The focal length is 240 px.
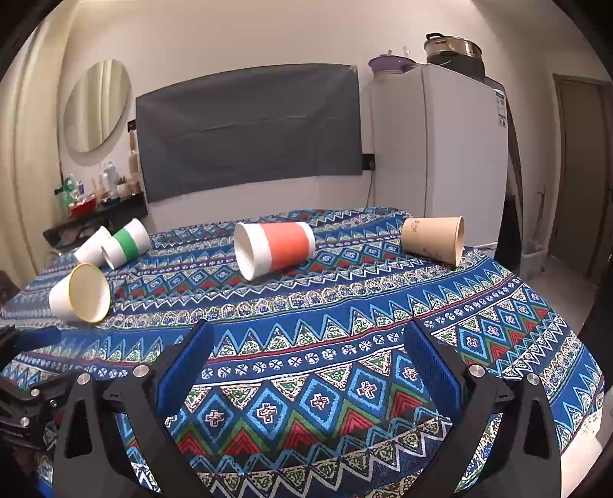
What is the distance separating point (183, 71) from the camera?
0.81 m

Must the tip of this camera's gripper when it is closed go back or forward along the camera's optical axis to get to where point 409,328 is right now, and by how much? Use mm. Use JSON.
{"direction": "back", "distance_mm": 25}

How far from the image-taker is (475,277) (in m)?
0.26

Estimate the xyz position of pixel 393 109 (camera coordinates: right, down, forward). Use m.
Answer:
(0.384, -0.639, 0.843)

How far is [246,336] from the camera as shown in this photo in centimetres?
20.4

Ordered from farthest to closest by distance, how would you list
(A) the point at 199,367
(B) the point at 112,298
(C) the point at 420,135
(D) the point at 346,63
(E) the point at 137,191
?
(E) the point at 137,191
(D) the point at 346,63
(C) the point at 420,135
(B) the point at 112,298
(A) the point at 199,367

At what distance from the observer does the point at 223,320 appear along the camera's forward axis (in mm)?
225

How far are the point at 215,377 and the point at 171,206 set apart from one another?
1179 millimetres

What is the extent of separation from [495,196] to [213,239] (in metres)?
1.06

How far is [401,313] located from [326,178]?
1.03 m

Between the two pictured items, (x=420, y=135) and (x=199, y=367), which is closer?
(x=199, y=367)

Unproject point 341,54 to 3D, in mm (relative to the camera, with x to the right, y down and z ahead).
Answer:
(186, -1037, 883)

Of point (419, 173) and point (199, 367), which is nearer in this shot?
point (199, 367)

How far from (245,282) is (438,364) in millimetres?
254

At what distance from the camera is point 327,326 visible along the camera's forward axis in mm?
213

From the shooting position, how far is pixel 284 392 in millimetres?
149

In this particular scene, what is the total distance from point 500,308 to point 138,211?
1382 millimetres

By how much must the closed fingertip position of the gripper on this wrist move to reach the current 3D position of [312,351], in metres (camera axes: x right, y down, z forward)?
(0.004, 0.043, 0.055)

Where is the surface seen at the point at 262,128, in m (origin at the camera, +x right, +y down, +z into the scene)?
(-0.207, -0.605, 1.000)

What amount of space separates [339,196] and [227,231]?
84.1cm

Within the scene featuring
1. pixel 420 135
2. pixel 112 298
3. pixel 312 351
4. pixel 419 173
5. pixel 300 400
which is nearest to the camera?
pixel 300 400

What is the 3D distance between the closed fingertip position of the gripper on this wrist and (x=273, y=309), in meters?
0.12

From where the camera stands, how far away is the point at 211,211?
1.13 metres

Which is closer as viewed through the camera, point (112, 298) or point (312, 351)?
point (312, 351)

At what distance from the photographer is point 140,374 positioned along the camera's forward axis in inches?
2.35

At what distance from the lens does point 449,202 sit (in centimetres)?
73.2

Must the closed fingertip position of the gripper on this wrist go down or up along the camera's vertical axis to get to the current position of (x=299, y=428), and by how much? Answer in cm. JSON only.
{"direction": "down", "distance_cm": 7.5}
